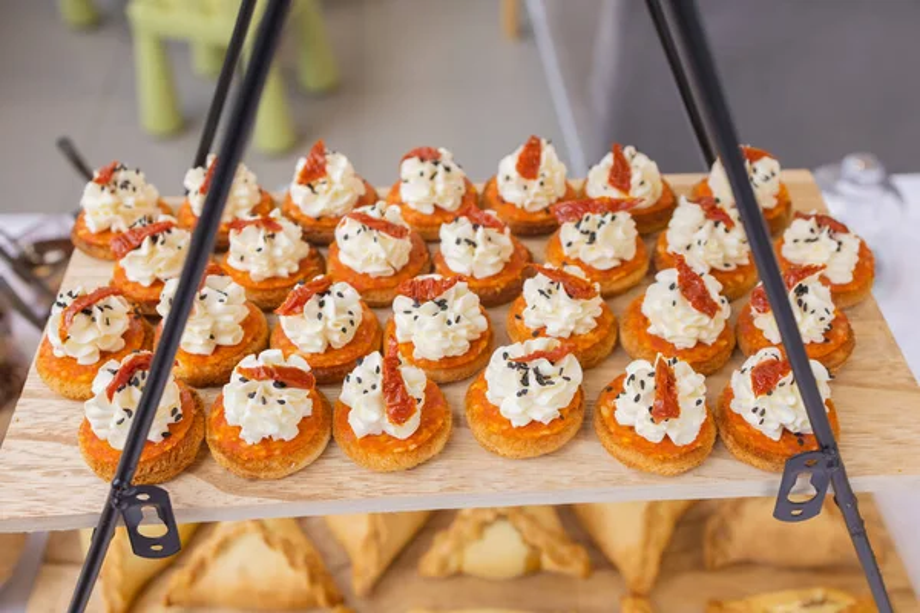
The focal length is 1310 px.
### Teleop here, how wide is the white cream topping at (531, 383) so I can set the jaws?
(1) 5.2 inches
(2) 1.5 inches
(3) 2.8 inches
2

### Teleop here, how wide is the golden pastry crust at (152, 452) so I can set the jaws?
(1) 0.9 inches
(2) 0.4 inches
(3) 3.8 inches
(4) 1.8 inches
4

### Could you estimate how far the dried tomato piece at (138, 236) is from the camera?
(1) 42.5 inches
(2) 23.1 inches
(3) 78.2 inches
2

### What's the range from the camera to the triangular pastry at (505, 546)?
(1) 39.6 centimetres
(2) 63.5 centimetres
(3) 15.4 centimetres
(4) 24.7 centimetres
2

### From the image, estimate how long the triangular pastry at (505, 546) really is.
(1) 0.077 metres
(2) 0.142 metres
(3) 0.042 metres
1

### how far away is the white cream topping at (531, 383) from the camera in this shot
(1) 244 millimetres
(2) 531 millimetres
2

